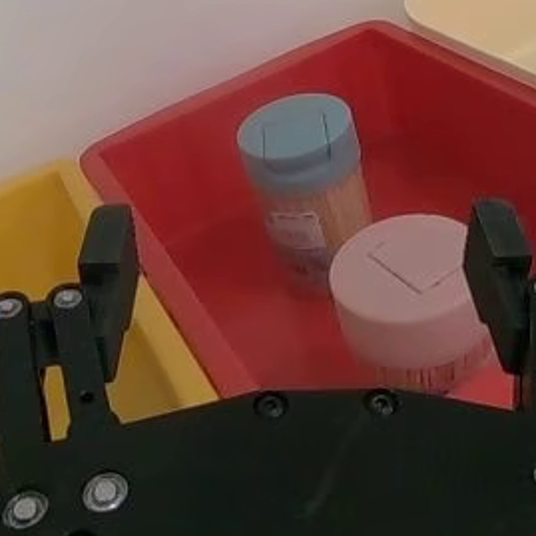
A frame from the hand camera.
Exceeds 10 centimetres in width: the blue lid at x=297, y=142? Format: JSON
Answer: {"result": false}
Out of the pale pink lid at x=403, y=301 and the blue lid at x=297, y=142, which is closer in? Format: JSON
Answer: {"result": "pale pink lid"}
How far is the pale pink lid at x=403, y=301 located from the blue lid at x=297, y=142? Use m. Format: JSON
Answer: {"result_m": 0.107}
